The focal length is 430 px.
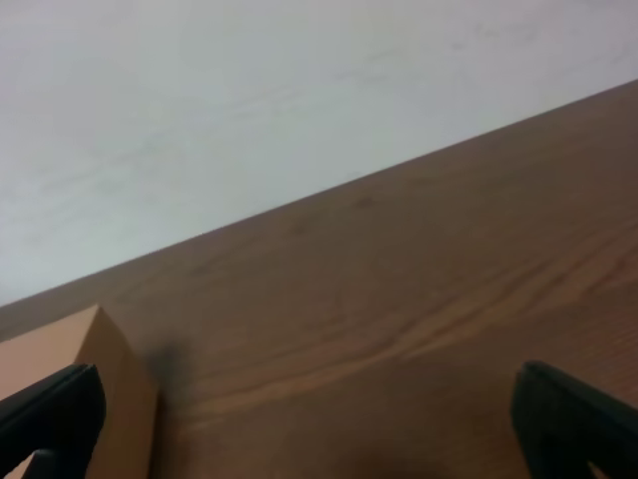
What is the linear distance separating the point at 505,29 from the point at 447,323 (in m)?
0.434

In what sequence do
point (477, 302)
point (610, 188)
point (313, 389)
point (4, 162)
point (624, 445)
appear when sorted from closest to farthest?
point (624, 445) < point (313, 389) < point (477, 302) < point (610, 188) < point (4, 162)

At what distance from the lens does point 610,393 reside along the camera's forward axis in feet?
0.846

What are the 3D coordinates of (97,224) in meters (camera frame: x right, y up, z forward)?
(-0.318, 0.022, 0.608)

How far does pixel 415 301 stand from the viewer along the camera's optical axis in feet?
1.232

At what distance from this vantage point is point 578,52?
59.7cm

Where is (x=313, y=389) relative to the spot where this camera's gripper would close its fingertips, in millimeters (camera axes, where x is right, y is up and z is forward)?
(-1, -79, 232)

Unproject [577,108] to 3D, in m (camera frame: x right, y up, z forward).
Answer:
(0.360, 0.183, 0.609)

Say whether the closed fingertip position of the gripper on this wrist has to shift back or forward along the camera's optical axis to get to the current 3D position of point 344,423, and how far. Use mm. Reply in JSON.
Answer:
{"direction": "forward", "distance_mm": 199}

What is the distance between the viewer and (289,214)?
0.601m

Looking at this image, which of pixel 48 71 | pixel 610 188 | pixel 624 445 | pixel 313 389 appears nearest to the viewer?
pixel 624 445

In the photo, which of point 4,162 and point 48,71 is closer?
point 48,71

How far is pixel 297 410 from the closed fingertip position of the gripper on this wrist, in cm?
23.7

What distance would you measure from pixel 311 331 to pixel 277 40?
0.365 meters

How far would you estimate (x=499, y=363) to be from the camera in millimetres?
297

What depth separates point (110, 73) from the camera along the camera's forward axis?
1.707 feet

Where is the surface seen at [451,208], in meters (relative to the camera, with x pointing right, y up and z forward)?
(0.148, 0.035, 0.488)

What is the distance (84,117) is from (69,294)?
24.9 cm

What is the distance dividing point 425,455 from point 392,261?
0.207m

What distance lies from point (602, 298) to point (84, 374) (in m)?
0.344

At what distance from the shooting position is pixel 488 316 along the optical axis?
0.337 metres

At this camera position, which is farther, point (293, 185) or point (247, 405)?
point (293, 185)

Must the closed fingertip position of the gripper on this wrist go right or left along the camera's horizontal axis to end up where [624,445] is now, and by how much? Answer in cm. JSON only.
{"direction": "right", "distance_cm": 4.8}

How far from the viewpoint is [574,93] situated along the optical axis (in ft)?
2.051

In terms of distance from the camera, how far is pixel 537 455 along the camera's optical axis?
87 mm

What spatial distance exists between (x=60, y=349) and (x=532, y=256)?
37.9 centimetres

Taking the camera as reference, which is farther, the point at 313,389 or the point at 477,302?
the point at 477,302
